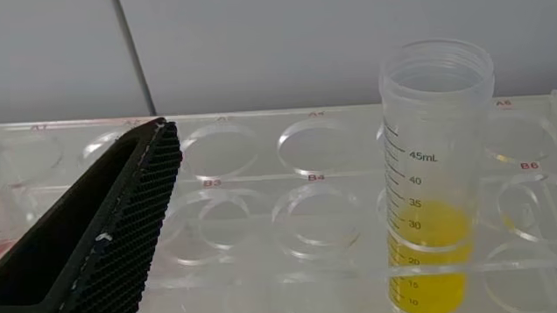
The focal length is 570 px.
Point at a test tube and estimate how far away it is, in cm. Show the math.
Pixel: (437, 74)
Edges: (385, 181), (478, 181)
Apparent size = 478 - 385 = 93 px
Physical size ≈ 2.7 cm
Depth = focal length × physical size / apparent size = 570 × 2.7 / 93 = 16.5 cm
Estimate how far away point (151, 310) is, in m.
0.234
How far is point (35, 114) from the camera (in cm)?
35.4
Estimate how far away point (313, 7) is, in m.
0.319
